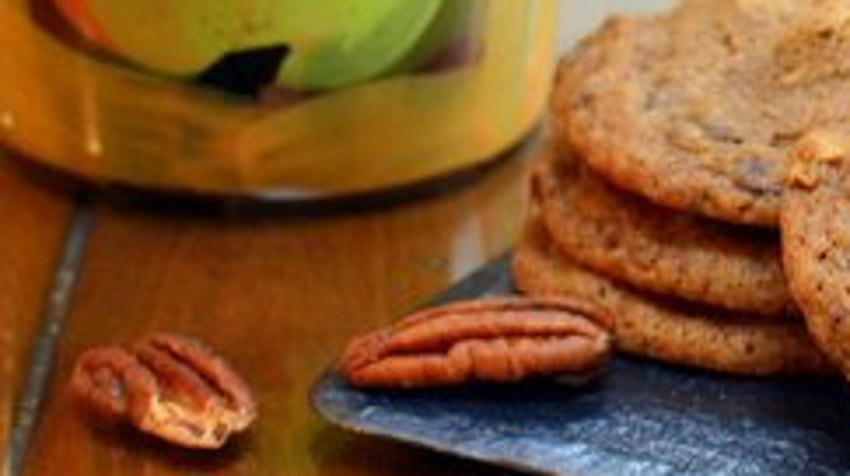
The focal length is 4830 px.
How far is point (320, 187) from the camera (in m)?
0.571
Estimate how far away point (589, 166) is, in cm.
53.1
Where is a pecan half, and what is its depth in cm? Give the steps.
Location: (480, 344)
Opposite edges: (341, 358), (610, 330)
Size in the image = sqrt((610 - 341)^2 + (358 - 330)^2) = 270 px
Real size ≈ 2.9 cm
Distance = focal length * real size / size in the image = 4830 * 2.9 / 270 = 51.9 cm
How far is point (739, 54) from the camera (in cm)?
53.9
